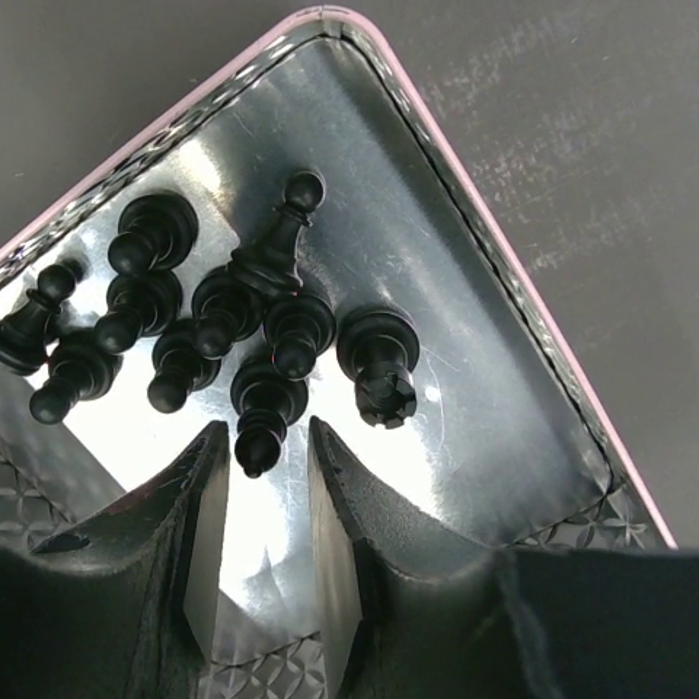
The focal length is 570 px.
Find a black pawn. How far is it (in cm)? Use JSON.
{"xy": [264, 262], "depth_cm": 14.7}
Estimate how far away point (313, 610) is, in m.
0.218
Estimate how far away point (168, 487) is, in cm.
9.8
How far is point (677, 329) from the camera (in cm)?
16.8
